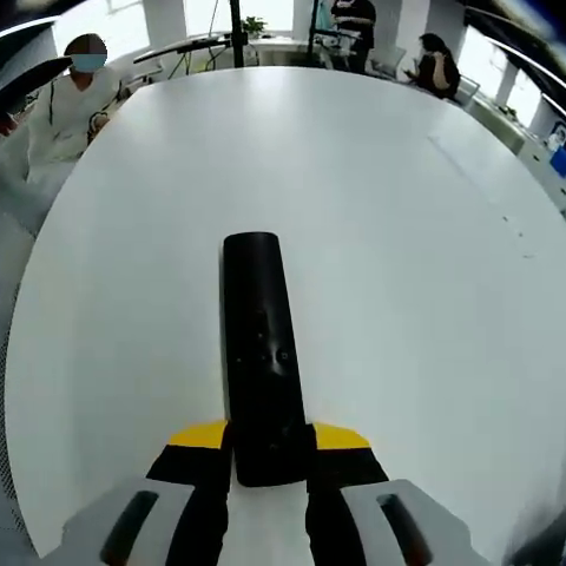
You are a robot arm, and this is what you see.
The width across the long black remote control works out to four centimetres.
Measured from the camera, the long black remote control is eleven centimetres away.
